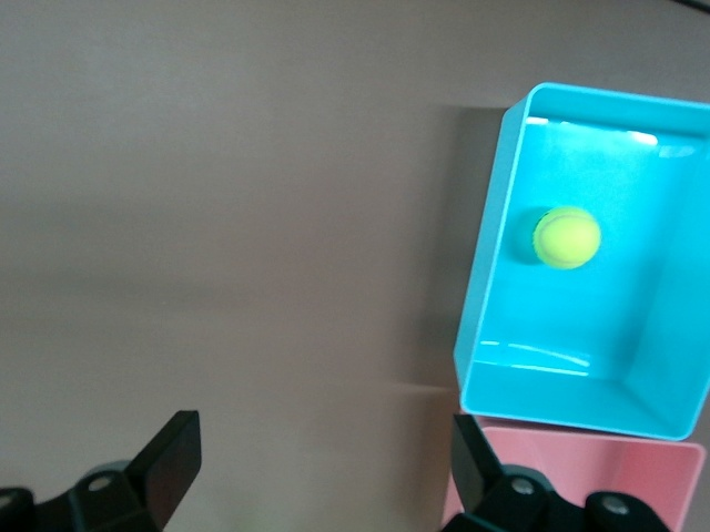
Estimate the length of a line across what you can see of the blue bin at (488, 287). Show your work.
Real size ≈ 31.7 cm
Opposite edges: (574, 427), (618, 92)
Size in the image = √((618 − 574)² + (427 − 92)²) = 338 px
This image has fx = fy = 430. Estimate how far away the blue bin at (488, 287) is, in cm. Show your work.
Depth = focal length × real size ÷ size in the image = 430 × 31.7 ÷ 338 = 40.3 cm
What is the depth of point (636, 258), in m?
0.487
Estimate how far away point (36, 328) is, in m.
0.524
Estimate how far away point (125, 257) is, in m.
0.500
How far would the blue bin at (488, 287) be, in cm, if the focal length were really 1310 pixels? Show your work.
Depth = focal length × real size ÷ size in the image = 1310 × 31.7 ÷ 338 = 122.9 cm
